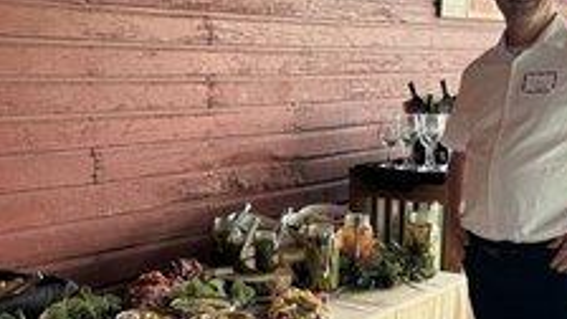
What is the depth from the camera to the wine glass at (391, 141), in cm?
433.4
